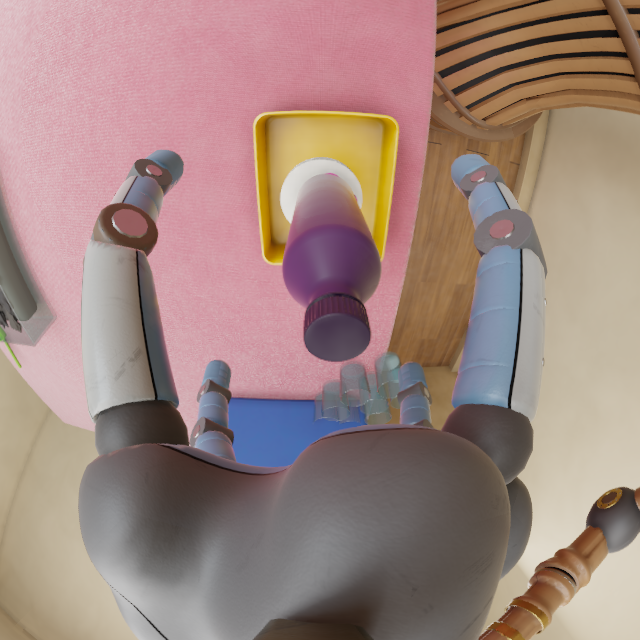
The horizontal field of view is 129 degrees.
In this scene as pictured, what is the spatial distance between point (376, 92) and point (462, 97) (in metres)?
0.542

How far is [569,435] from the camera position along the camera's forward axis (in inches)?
29.66

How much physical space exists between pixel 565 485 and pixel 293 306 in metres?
1.265

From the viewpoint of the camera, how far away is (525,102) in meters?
0.472

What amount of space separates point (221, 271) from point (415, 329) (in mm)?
1337

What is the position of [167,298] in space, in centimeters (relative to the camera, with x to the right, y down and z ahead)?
(-32.0, -4.5, 53.5)

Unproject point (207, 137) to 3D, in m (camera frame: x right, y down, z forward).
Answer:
(-0.169, -0.274, 0.342)

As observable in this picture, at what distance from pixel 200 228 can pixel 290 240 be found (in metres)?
0.335

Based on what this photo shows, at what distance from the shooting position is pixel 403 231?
1.480ft

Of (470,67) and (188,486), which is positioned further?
(470,67)

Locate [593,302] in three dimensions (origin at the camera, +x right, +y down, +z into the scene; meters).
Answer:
(1.000, -0.064, 0.693)

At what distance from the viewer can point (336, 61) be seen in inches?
10.84

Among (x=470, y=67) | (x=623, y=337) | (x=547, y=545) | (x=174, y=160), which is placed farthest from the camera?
(x=547, y=545)

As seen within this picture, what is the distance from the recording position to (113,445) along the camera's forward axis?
4.2 cm

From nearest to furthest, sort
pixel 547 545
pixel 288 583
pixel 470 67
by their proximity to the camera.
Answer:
pixel 288 583
pixel 470 67
pixel 547 545

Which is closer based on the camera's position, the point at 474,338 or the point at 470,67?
the point at 474,338

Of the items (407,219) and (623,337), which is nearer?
(407,219)

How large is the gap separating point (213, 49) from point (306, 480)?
482 millimetres

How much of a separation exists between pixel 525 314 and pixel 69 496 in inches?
112.04

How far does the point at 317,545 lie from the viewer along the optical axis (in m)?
0.024

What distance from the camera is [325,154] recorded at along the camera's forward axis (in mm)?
366

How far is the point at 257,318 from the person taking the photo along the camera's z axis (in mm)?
573

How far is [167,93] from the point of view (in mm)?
286
